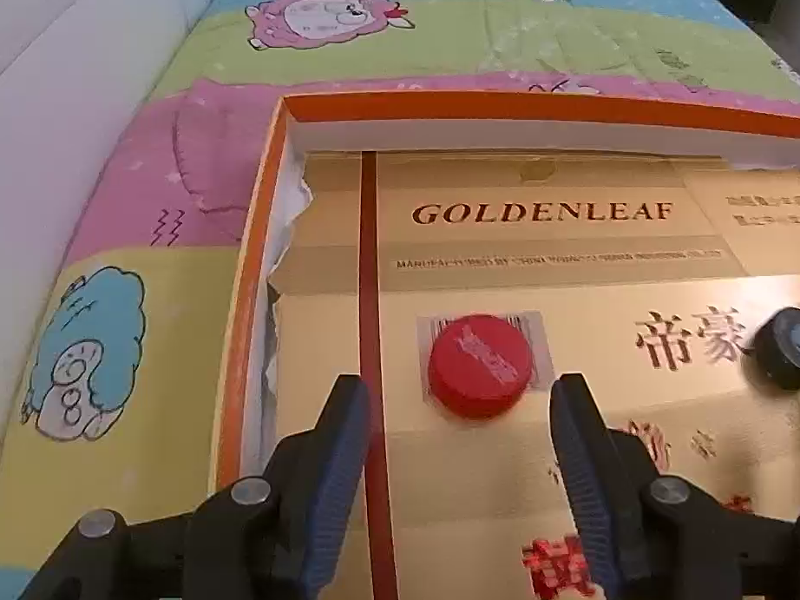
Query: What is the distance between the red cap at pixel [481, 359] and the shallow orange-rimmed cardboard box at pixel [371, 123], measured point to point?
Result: approximately 122 millimeters
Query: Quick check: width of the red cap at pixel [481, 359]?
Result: approximately 29 millimeters
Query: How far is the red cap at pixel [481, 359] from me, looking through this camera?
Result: approximately 150 millimeters
